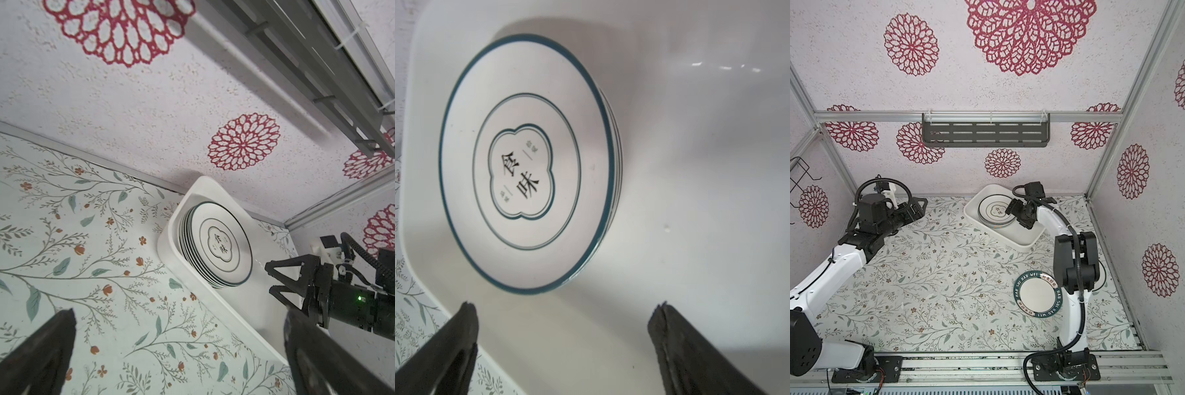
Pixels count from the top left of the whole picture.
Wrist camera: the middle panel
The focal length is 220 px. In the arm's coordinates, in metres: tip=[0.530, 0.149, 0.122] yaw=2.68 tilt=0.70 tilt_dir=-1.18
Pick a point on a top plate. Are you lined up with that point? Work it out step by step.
Top plate: pixel (525, 164)
Spot straight below the gripper: (634, 258)
Gap right in the image ≈ -0.076 m
Gap up in the image ≈ 0.070 m
Image right, in the arm's axes = (cos(yaw), sin(yaw)) = (cos(2.68), sin(2.68)) = (-0.895, 0.445)
Image up, in the arm's axes = (-sin(yaw), cos(yaw)) = (-0.445, -0.895)
Move = gap right × image right + gap up × image up = -0.076 × (-0.895, 0.445) + 0.070 × (-0.445, -0.895) = (0.037, -0.096) m
New position = tip + move = (0.530, 0.149) + (0.037, -0.096) = (0.567, 0.053) m
Distance to move = √(0.037² + (-0.096)²) = 0.103 m
Lined up (within 0.02 m)? 0.103 ≥ 0.02, so no
